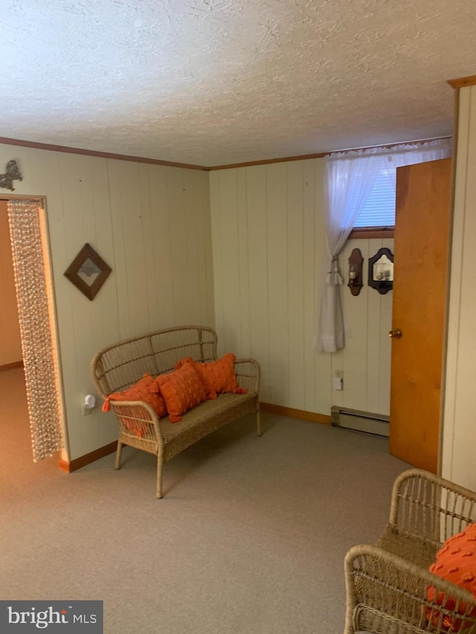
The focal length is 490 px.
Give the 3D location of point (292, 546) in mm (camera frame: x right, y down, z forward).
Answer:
(304, 1277, 2746)

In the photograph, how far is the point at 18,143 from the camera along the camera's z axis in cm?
315

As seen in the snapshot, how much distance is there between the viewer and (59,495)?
3.33m

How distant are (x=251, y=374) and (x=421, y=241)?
1983 mm

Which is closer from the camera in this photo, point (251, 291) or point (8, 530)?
point (8, 530)

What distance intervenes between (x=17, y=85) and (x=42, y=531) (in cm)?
242

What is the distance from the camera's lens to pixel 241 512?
3086 mm

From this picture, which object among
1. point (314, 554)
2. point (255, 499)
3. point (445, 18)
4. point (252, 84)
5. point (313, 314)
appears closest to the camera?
point (445, 18)

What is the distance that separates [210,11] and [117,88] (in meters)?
0.82

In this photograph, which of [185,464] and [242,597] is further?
[185,464]

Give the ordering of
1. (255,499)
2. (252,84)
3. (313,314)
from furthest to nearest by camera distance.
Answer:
(313,314) > (255,499) > (252,84)

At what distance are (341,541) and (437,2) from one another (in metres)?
2.55

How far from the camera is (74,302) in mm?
3586

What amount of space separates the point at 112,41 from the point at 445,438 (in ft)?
7.38

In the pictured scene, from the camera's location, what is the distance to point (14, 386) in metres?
5.78

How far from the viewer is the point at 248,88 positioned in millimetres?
2174

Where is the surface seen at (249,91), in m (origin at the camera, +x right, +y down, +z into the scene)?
(0.05, -1.01, 2.21)

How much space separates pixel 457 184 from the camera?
2.27 m

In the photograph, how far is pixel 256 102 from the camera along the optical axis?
7.91 feet

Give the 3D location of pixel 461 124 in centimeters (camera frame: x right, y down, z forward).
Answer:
(100, -86, 221)

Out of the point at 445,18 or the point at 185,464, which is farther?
the point at 185,464

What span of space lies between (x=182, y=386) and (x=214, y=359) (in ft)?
2.99

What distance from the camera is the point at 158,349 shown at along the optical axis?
4250mm
